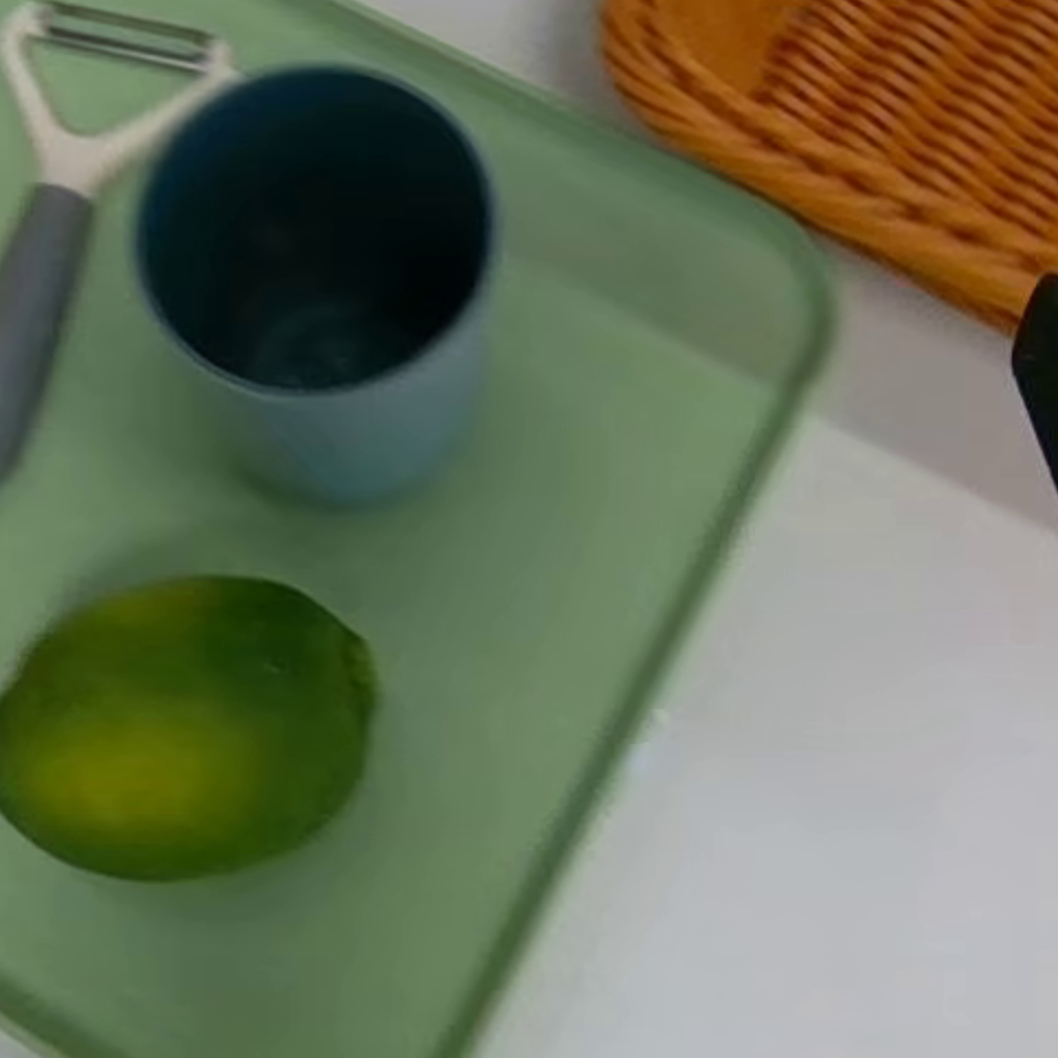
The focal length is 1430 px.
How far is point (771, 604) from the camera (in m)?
0.355
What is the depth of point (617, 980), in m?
0.329
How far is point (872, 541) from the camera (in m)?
0.359
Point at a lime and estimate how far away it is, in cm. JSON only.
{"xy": [183, 712], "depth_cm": 29.1}
